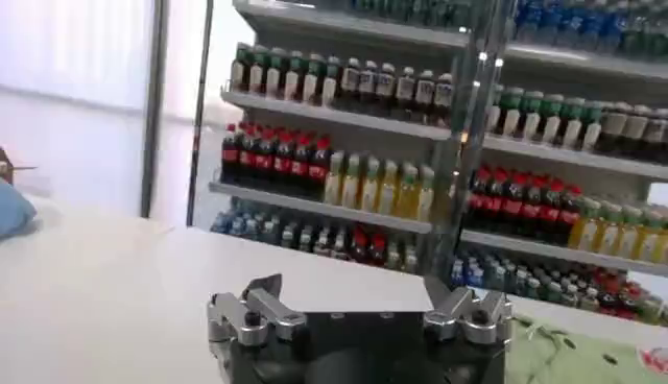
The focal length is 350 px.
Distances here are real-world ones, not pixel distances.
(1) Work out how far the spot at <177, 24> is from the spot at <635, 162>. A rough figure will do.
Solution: 7 feet
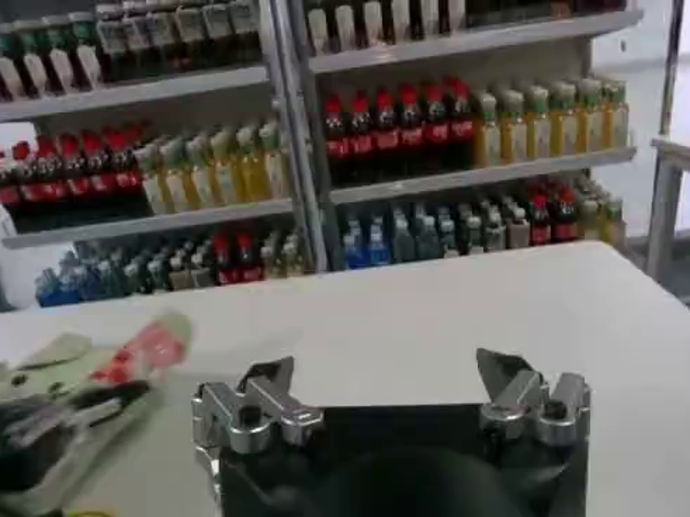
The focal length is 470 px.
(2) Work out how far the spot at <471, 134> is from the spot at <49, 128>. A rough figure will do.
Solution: 5 feet
